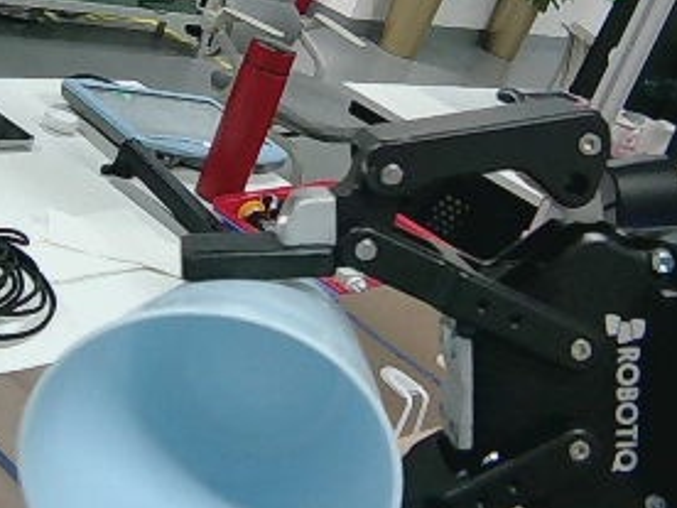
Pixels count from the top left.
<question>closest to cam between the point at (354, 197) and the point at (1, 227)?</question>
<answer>The point at (354, 197) is in front.</answer>
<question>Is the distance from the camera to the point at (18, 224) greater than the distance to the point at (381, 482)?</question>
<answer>yes</answer>
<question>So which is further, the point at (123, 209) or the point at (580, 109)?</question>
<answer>The point at (123, 209), I'd say.</answer>
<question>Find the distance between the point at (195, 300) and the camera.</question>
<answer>I'd estimate 10.2 inches.</answer>
